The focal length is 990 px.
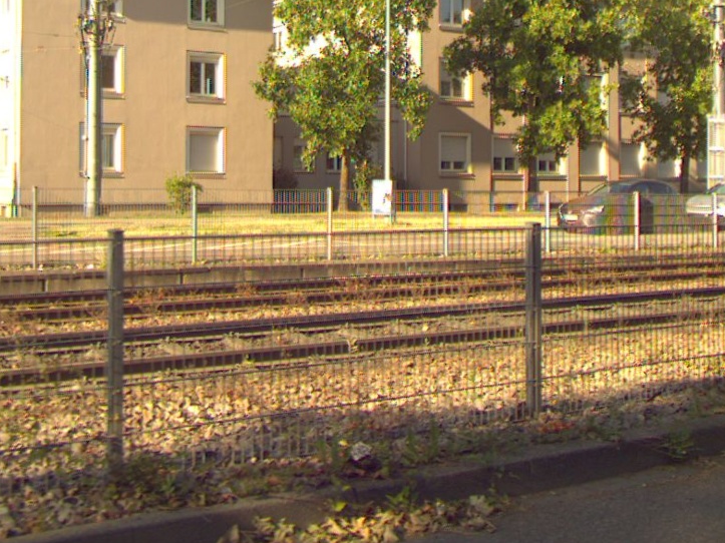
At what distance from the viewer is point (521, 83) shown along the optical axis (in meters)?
45.8

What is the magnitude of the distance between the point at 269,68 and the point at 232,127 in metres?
4.19

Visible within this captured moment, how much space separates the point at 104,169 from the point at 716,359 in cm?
3396

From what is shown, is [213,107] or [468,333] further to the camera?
[213,107]

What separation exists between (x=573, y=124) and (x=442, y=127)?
689 centimetres

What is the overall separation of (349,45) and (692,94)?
19769mm

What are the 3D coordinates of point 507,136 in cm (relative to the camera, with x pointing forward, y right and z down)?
(5320, 765, -696)

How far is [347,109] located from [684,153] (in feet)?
101

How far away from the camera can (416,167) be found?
49503mm

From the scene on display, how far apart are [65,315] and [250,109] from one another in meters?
33.4

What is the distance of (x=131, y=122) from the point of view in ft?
127

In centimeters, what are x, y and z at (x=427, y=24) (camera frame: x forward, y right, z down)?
(4912, 323, -1193)

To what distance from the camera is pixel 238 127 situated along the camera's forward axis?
41.6 metres

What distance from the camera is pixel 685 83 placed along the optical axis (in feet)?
162

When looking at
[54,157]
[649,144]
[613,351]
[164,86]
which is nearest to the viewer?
[613,351]

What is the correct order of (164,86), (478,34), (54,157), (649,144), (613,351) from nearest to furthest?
(613,351) < (54,157) < (164,86) < (478,34) < (649,144)

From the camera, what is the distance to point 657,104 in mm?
51499

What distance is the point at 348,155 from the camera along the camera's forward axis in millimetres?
49041

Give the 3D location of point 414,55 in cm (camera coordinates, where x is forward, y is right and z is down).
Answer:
(4884, 255, -1033)

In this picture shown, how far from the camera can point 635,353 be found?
797 cm

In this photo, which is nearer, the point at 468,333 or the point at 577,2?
the point at 468,333

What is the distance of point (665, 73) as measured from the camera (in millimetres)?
51384

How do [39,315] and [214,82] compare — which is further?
[214,82]
